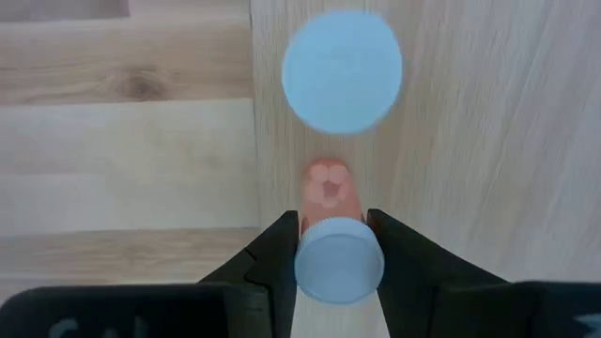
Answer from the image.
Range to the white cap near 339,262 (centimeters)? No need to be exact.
8 cm.
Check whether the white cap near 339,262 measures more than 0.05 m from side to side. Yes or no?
No.
